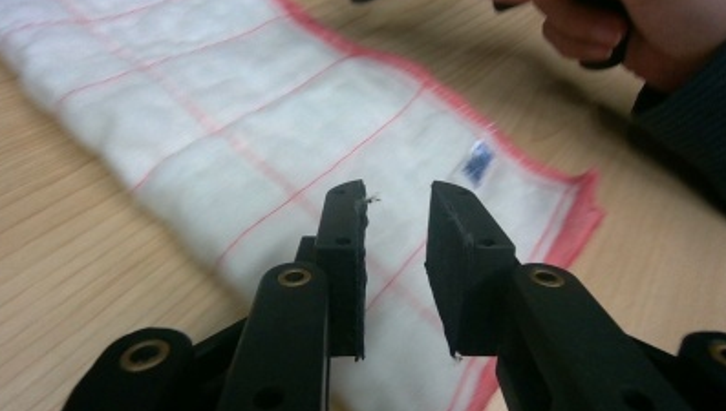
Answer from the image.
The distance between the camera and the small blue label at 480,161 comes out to 18.6 centimetres.
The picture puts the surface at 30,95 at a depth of 16.2 centimetres.
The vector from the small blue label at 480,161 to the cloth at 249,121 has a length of 10.5 centimetres.
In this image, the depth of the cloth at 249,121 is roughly 16.2 centimetres.
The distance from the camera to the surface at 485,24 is 26.2 centimetres.
